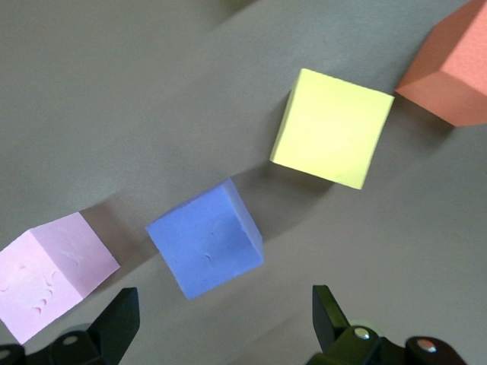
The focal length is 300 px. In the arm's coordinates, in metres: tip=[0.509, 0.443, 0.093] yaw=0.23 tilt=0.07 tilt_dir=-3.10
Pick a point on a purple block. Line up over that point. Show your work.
Purple block: at (205, 236)
Spot straight below the gripper: (232, 268)
Error right in the image ≈ -0.017 m
Error up in the image ≈ 0.023 m
Image right, in the arm's axes = (cos(yaw), sin(yaw)) = (cos(0.23), sin(0.23)) = (0.974, 0.228)
Image up, in the arm's axes = (-sin(yaw), cos(yaw)) = (-0.228, 0.974)
Move = error right × image right + error up × image up = -0.017 × (0.974, 0.228) + 0.023 × (-0.228, 0.974) = (-0.022, 0.019) m
Target = tip + move = (0.509, 0.443) + (-0.022, 0.019) = (0.487, 0.462) m
Distance to move = √((-0.022)² + 0.019²) = 0.029 m
Already lined up (within 0.02 m)? 0.029 ≥ 0.02, so no
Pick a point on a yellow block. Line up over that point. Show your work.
Yellow block: at (333, 127)
Spot straight below the gripper: (232, 268)
Error right in the image ≈ 0.065 m
Error up in the image ≈ 0.093 m
Image right, in the arm's axes = (cos(yaw), sin(yaw)) = (cos(0.23), sin(0.23)) = (0.974, 0.228)
Image up, in the arm's axes = (-sin(yaw), cos(yaw)) = (-0.228, 0.974)
Move = error right × image right + error up × image up = 0.065 × (0.974, 0.228) + 0.093 × (-0.228, 0.974) = (0.042, 0.105) m
Target = tip + move = (0.509, 0.443) + (0.042, 0.105) = (0.551, 0.548) m
Distance to move = √(0.042² + 0.105²) = 0.113 m
Already lined up (within 0.02 m)? 0.113 ≥ 0.02, so no
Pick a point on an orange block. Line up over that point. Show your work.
Orange block: at (448, 69)
Spot straight below the gripper: (232, 268)
Error right in the image ≈ 0.133 m
Error up in the image ≈ 0.126 m
Image right, in the arm's axes = (cos(yaw), sin(yaw)) = (cos(0.23), sin(0.23)) = (0.974, 0.228)
Image up, in the arm's axes = (-sin(yaw), cos(yaw)) = (-0.228, 0.974)
Move = error right × image right + error up × image up = 0.133 × (0.974, 0.228) + 0.126 × (-0.228, 0.974) = (0.101, 0.153) m
Target = tip + move = (0.509, 0.443) + (0.101, 0.153) = (0.610, 0.596) m
Distance to move = √(0.101² + 0.153²) = 0.183 m
Already lined up (within 0.02 m)? 0.183 ≥ 0.02, so no
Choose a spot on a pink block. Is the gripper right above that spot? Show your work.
Pink block: at (49, 269)
Spot straight below the gripper: (232, 268)
Error right in the image ≈ -0.129 m
Error up in the image ≈ -0.003 m
Image right, in the arm's axes = (cos(yaw), sin(yaw)) = (cos(0.23), sin(0.23)) = (0.974, 0.228)
Image up, in the arm's axes = (-sin(yaw), cos(yaw)) = (-0.228, 0.974)
Move = error right × image right + error up × image up = -0.129 × (0.974, 0.228) + (-0.003) × (-0.228, 0.974) = (-0.125, -0.032) m
Target = tip + move = (0.509, 0.443) + (-0.125, -0.032) = (0.384, 0.411) m
Distance to move = √((-0.125)² + (-0.032)²) = 0.129 m
Lined up (within 0.02 m)? 0.129 ≥ 0.02, so no
